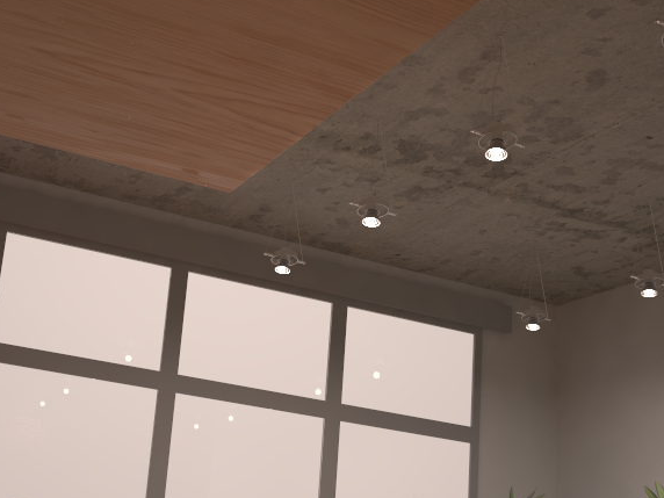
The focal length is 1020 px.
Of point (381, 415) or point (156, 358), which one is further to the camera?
point (381, 415)

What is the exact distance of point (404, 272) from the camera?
21.0 ft

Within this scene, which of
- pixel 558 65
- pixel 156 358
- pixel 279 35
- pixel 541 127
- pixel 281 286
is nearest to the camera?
pixel 279 35

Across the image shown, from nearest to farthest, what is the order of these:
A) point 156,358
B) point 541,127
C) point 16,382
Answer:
point 541,127 → point 16,382 → point 156,358

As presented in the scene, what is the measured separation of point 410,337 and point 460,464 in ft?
2.71

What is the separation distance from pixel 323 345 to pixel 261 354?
0.41 metres

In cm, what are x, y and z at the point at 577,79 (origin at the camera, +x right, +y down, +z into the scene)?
(93, -64, 412)

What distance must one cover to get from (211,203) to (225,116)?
9.08ft

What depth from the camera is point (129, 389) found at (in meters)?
5.31

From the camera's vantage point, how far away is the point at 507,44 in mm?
3901

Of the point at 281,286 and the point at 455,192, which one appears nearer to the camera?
the point at 455,192

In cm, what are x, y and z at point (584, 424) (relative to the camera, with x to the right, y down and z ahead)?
(155, 109, 645)

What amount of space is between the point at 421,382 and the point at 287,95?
3816 millimetres

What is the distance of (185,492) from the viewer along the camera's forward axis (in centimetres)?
531

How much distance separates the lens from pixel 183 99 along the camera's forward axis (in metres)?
2.72

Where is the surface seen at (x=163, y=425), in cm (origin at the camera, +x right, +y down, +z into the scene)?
(-90, 94, 534)

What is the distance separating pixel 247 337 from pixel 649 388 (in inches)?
91.7

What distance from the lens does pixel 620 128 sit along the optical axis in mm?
4486

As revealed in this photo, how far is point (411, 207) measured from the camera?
5438 mm

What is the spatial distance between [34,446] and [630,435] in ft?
11.2

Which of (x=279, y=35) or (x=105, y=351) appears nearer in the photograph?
(x=279, y=35)

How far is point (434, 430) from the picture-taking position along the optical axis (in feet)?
20.3

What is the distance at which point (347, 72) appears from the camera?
2549mm
